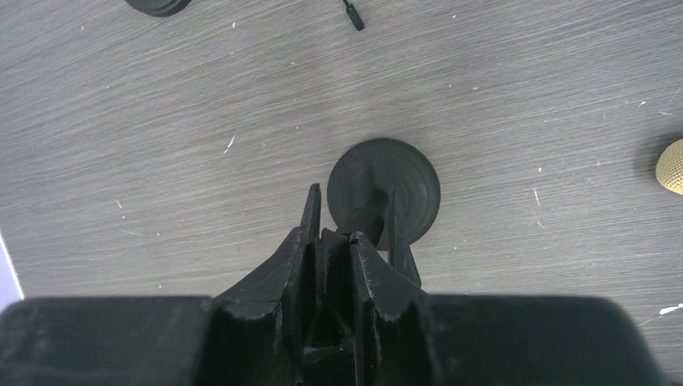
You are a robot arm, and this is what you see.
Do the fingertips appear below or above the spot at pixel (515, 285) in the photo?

above

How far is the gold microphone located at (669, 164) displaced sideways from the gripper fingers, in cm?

right: 25 centimeters

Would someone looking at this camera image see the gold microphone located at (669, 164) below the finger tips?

no

